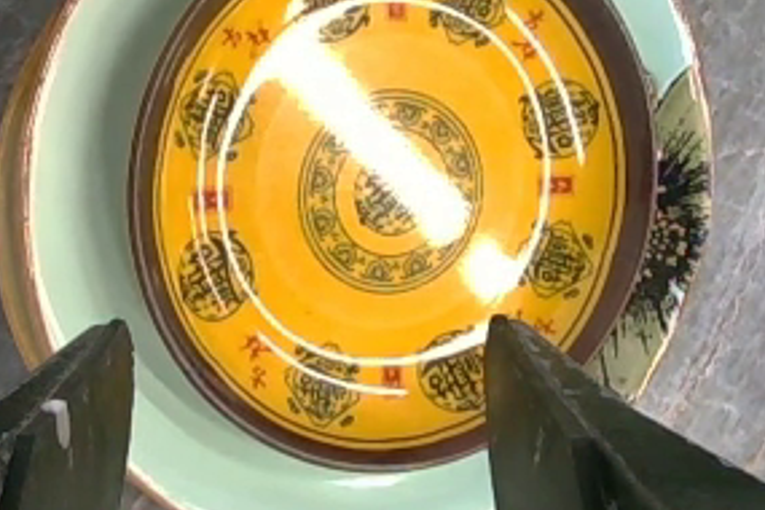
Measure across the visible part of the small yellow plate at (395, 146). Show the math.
True size ~ 15.0 cm
Opposite edges: (172, 350), (605, 2)
Size in the image = sqrt((605 - 172)**2 + (350 - 2)**2) = 556 px
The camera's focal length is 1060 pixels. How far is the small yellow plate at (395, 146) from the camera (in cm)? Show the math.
Depth = focal length * true size / size in the image = 1060 * 15.0 / 556 = 28.6 cm
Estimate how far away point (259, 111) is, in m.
0.268
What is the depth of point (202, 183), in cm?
26.2
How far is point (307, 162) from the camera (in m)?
0.275
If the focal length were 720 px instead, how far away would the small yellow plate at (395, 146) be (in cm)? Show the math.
Depth = focal length * true size / size in the image = 720 * 15.0 / 556 = 19.4 cm
